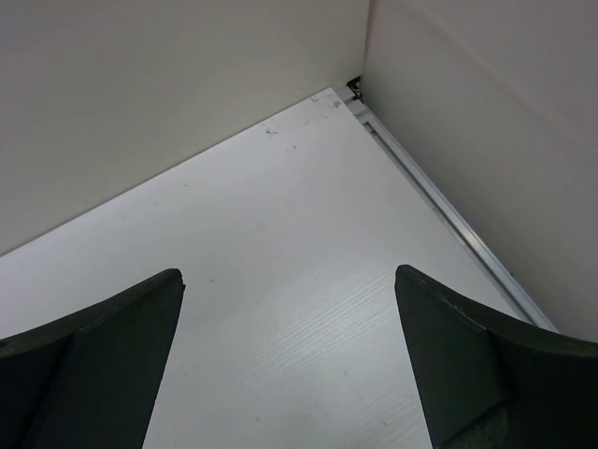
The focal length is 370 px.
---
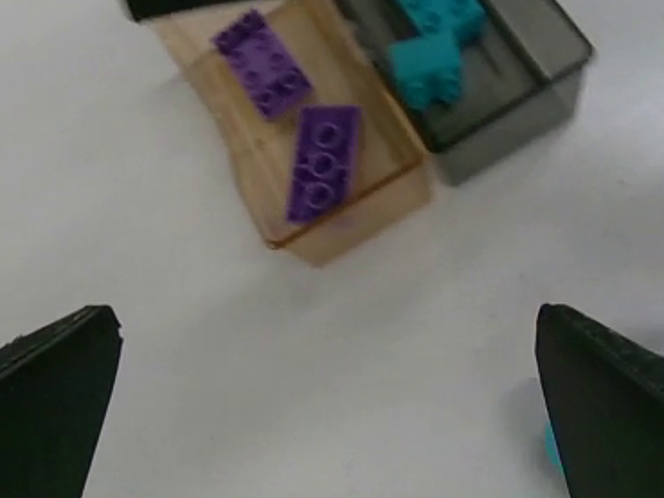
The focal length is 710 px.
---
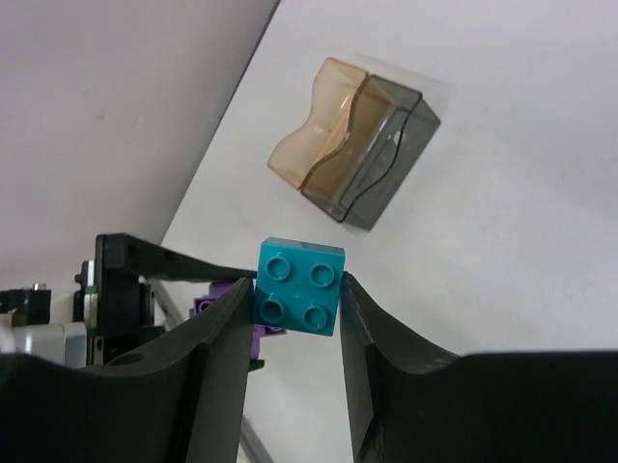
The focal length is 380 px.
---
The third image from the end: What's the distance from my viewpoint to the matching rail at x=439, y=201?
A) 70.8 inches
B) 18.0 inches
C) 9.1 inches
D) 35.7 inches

B) 18.0 inches

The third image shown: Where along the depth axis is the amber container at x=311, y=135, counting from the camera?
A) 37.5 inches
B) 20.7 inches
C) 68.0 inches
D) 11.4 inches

B) 20.7 inches

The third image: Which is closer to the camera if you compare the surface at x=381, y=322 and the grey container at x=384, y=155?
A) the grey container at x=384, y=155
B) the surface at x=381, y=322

B) the surface at x=381, y=322

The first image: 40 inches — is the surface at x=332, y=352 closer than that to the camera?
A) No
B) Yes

B) Yes

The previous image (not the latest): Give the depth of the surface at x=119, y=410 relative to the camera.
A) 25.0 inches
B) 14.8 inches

B) 14.8 inches

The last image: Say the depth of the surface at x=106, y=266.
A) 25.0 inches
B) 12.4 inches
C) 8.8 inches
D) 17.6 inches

C) 8.8 inches

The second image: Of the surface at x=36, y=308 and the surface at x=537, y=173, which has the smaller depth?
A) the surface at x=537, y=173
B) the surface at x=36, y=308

A) the surface at x=537, y=173

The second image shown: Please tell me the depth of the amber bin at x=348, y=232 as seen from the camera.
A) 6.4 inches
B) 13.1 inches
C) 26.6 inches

B) 13.1 inches

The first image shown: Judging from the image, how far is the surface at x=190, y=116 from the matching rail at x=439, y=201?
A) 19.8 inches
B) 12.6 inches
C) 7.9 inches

B) 12.6 inches

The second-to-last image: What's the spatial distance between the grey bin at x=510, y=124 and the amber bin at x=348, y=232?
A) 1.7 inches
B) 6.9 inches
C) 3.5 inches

C) 3.5 inches

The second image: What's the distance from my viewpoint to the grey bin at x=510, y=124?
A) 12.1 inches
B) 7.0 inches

A) 12.1 inches

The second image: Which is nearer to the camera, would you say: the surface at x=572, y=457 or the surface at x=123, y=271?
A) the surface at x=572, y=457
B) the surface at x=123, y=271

A) the surface at x=572, y=457

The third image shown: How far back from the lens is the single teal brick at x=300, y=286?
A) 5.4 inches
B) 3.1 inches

A) 5.4 inches

